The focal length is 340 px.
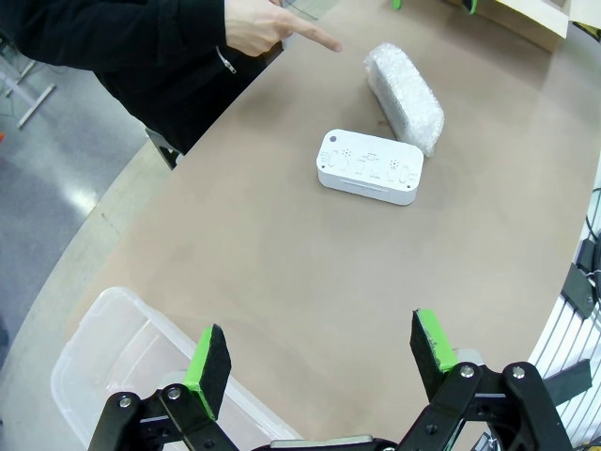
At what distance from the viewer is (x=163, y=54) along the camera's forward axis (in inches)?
15.43

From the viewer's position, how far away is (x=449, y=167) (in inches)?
17.92

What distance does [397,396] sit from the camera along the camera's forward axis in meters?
0.374

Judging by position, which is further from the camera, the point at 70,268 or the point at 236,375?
the point at 70,268

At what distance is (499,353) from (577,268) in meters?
0.328

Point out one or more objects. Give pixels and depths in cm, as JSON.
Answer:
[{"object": "bin", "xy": [104, 357], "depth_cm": 40.1}, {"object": "bare clock", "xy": [368, 168], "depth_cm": 42.3}]

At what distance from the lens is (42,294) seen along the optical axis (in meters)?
1.488

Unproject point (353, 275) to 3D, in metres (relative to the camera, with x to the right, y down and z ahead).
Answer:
(0.068, 0.059, 0.431)

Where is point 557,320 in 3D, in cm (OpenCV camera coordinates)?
(47.4, 16.7, 48.4)

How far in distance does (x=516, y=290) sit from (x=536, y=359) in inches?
8.56

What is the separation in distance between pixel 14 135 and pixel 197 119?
252.8 cm

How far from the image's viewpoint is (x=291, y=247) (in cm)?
45.5

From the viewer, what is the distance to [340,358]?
40.0 cm

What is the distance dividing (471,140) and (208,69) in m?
0.479

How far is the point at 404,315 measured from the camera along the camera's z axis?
40.5 cm

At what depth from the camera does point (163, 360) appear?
1.420 ft

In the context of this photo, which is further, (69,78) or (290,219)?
(69,78)

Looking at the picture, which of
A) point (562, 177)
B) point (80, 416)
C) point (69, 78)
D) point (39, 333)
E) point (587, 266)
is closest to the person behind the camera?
point (80, 416)
